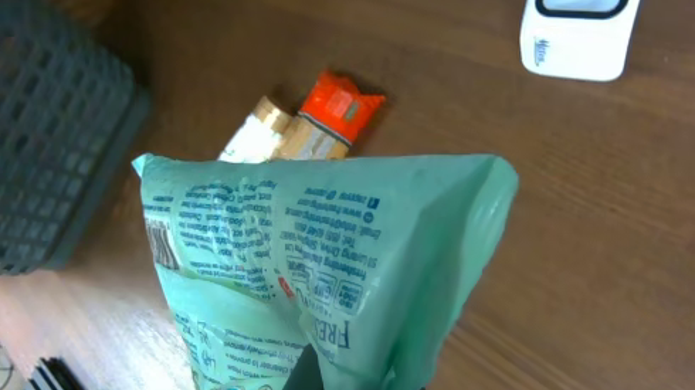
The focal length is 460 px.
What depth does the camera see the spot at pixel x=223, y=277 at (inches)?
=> 4.2 inches.
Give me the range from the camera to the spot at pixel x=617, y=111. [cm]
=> 41.5 centimeters.
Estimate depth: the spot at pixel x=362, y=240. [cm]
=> 7.4 centimeters.
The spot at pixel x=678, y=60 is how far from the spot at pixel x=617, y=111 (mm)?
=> 67 millimeters.
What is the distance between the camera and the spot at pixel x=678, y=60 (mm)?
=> 404 millimeters.
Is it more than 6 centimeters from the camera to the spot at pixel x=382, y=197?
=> Yes.
